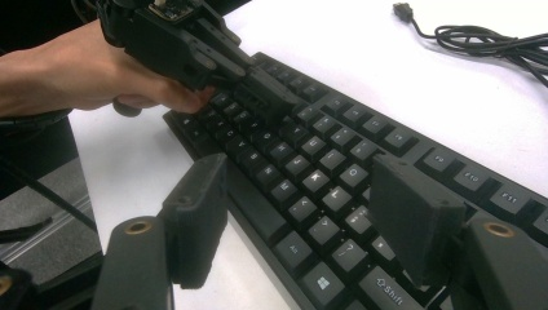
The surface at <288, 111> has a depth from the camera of 8in.
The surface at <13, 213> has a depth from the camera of 50in.
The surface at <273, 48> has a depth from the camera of 14in.
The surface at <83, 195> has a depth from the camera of 48in.
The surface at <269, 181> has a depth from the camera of 7in.
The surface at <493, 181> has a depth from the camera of 6in.
